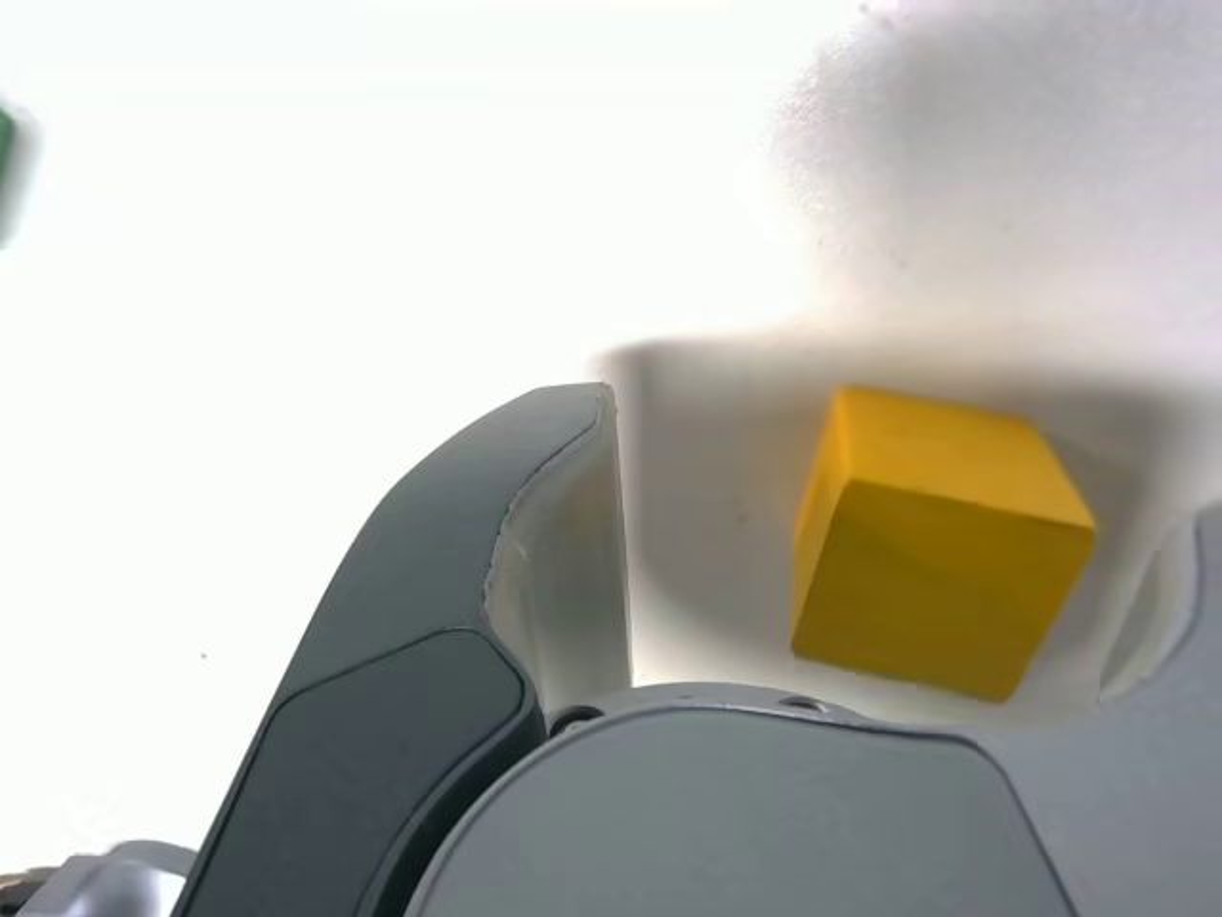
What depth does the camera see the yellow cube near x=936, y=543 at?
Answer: ~114mm
